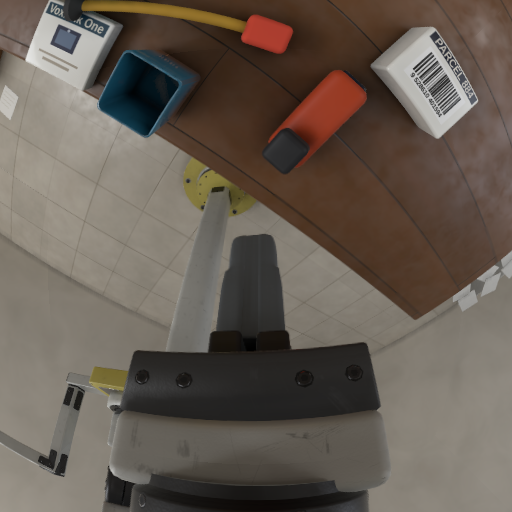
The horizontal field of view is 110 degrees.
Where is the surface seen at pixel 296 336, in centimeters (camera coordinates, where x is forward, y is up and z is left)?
(211.3, -66.6, -33.5)

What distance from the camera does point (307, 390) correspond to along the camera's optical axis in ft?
0.192

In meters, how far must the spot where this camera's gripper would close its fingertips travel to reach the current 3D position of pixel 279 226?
1.259

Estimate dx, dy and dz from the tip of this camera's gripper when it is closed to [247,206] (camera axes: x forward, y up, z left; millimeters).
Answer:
(1112, 230, 40)

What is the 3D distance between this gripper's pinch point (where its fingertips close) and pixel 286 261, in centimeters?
142.3

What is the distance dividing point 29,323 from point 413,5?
2188 mm

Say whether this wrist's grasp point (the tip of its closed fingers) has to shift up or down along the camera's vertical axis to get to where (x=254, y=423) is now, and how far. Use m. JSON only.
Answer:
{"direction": "down", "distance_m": 0.043}

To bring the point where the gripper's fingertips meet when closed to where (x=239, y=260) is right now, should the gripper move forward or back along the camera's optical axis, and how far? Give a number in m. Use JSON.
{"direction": "back", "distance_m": 0.019}

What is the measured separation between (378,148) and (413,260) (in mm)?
287

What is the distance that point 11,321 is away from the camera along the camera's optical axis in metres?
1.184

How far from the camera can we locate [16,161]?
1037mm

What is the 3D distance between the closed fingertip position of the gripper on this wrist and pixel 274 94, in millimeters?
288

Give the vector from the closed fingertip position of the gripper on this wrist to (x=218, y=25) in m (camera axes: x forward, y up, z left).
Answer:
(0.099, 0.269, 0.044)

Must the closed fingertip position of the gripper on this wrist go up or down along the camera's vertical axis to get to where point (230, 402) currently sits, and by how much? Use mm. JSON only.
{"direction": "down", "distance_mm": 40}

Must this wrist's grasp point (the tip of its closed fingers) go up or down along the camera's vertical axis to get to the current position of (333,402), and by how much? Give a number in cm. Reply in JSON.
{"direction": "down", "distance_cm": 3.9}

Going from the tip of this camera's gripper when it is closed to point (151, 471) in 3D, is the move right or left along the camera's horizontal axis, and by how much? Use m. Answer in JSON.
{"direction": "left", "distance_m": 0.024}

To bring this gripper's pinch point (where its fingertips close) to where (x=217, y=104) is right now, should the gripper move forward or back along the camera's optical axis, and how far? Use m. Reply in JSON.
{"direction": "forward", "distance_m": 0.197}

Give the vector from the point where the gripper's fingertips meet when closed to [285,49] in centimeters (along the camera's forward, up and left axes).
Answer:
(11.9, 24.3, -3.6)

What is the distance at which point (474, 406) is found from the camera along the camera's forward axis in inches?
50.82

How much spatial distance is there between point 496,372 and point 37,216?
3434mm
